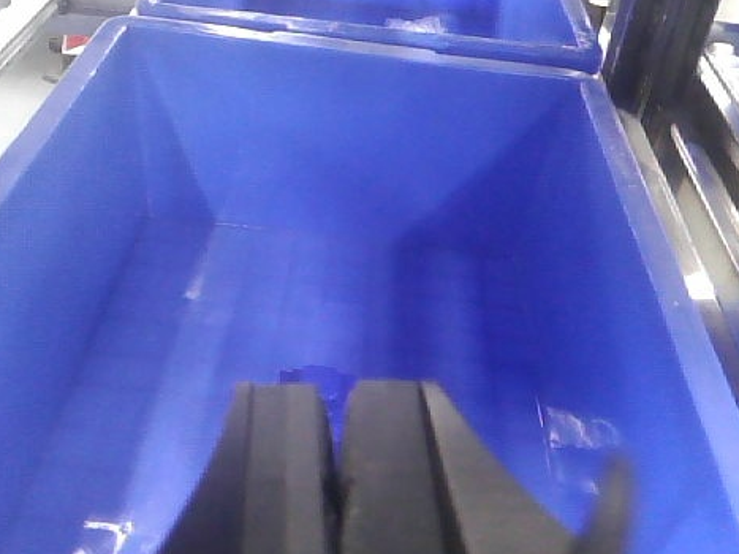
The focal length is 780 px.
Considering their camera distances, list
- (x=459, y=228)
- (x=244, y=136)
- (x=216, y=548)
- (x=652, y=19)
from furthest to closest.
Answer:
(x=652, y=19) → (x=459, y=228) → (x=244, y=136) → (x=216, y=548)

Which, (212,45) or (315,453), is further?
(212,45)

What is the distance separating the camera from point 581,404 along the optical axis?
1.533 feet

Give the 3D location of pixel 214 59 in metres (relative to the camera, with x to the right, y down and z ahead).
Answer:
(-0.113, -0.159, 0.556)

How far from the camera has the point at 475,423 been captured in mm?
521

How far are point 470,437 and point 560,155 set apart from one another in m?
0.484

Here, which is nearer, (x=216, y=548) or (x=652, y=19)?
(x=216, y=548)

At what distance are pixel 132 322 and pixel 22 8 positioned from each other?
563 millimetres

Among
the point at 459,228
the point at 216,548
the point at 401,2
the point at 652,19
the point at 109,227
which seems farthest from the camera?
the point at 401,2

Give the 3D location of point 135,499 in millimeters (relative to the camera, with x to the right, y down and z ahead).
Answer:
(-133, 126, 450)

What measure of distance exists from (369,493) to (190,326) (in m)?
0.481

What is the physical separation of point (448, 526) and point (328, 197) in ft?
1.795

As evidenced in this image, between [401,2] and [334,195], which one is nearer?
[334,195]

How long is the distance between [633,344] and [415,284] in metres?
0.238

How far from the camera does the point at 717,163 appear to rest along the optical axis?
2.742 ft

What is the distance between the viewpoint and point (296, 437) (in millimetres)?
99

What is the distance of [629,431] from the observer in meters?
0.398

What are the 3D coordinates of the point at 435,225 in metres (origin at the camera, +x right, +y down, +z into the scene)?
(0.054, -0.042, 0.635)

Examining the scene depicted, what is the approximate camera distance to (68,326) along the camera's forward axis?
488 millimetres

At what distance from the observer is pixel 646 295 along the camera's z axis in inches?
15.47

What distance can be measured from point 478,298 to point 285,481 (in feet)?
1.743

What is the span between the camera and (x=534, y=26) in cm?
76.0

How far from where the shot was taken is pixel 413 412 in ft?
0.350
